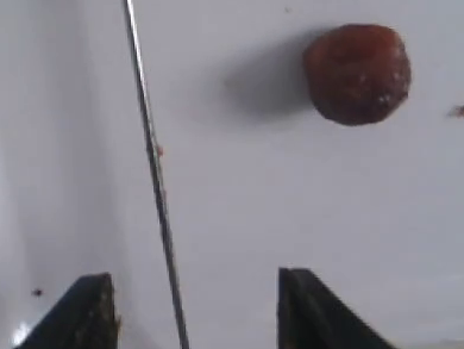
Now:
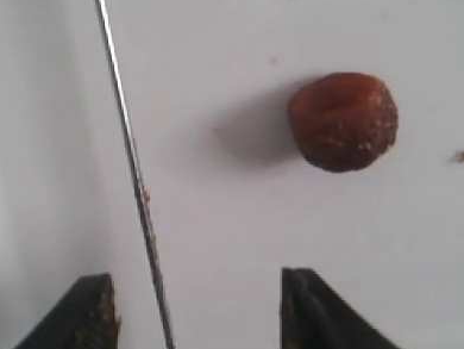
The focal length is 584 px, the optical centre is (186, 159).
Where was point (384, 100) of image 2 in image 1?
[401, 53]
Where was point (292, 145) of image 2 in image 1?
[304, 97]
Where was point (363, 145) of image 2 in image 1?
[383, 98]
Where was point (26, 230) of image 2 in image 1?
[30, 186]
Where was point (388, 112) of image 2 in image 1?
[404, 65]
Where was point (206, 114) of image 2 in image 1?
[220, 65]
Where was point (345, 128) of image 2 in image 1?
[368, 76]
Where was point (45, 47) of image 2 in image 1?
out of view
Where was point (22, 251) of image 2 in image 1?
[24, 209]
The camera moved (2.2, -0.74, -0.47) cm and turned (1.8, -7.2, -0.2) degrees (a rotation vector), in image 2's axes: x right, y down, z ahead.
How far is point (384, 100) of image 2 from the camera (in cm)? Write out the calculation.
Match in image 1: (401, 53)
Lens distortion: small
Corrected for the turn = (401, 53) rotated by (-1.8, 7.2, 0.2) degrees = (488, 67)
Shift in x = 488 − 384 = 104 px
Pixels from centre = 488 − 186 = 302 px
Depth = (focal length × move right − pixels from centre × move ahead) / shift = (584 × 2.2 − 302 × (-0.47)) / 104 = (1284.8 − (-141.94)) / 104 = 1426.74 / 104 = 13.7 cm
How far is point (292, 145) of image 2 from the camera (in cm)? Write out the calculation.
Match in image 1: (304, 97)
Lens distortion: small
Corrected for the turn = (304, 97) rotated by (-1.8, 7.2, 0.2) degrees = (383, 114)
Shift in x = 383 − 292 = 91 px
Pixels from centre = 383 − 186 = 197 px
Depth = (focal length × move right − pixels from centre × move ahead) / shift = (584 × 2.2 − 197 × (-0.47)) / 91 = (1284.8 − (-92.59)) / 91 = 1377.39 / 91 = 15.1 cm
